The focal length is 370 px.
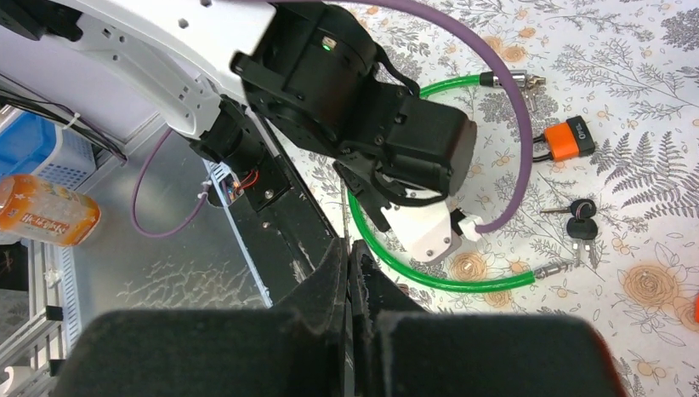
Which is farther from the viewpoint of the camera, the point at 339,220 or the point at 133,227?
the point at 133,227

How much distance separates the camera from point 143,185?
723 millimetres

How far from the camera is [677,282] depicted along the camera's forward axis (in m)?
0.344

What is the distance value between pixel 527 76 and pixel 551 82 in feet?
0.100

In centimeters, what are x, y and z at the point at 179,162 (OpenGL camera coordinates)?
(-32.7, 6.9, -70.6)

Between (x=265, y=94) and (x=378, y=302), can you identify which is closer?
(x=378, y=302)

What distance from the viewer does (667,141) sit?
1.287ft

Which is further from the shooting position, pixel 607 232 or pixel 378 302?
pixel 607 232

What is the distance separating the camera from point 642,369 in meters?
0.330

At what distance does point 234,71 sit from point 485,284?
0.330 m

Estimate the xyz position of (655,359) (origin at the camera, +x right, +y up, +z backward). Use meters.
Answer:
(0.280, -0.147, -0.329)

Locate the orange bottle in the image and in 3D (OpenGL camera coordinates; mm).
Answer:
(39, 220), at (-546, -38, -645)

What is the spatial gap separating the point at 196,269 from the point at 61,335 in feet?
1.016

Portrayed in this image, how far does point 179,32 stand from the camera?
21.6 centimetres

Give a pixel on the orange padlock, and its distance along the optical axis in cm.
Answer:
[572,138], 41.3 cm

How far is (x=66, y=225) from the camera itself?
68.3 centimetres

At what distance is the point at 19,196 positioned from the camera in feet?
2.022

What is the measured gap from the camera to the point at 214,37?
0.217 meters

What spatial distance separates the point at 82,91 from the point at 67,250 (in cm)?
31.7
